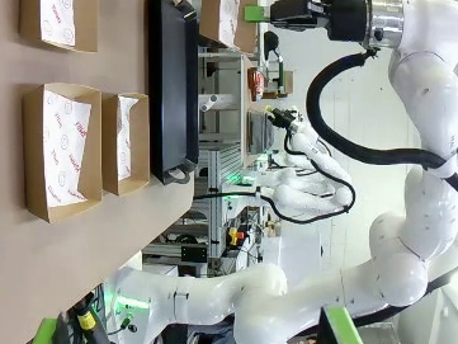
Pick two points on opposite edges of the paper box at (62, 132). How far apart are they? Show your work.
Real size ~ 15.8 cm
Opposite edges: (62, 84), (62, 218)
Size in the image = 218 - 84 = 134 px
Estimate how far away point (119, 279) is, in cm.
106.4
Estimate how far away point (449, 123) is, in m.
0.57
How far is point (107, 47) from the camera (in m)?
0.65
